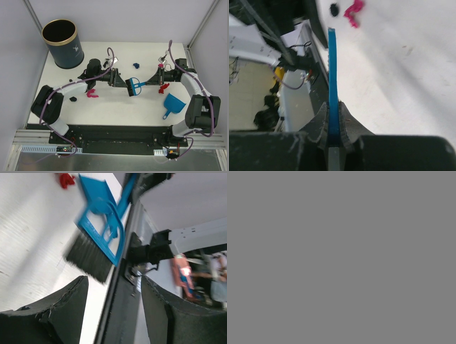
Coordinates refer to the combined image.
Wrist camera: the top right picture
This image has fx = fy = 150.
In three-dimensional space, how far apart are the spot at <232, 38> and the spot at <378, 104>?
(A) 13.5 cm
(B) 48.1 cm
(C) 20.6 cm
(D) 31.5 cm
(B)
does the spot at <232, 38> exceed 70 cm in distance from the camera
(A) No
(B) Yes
(A)
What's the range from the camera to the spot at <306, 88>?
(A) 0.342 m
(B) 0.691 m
(B)
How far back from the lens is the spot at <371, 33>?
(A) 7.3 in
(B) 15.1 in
(B)
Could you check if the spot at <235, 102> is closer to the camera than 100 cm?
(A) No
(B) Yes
(A)
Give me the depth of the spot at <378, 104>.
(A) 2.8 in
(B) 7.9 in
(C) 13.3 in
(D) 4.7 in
(C)
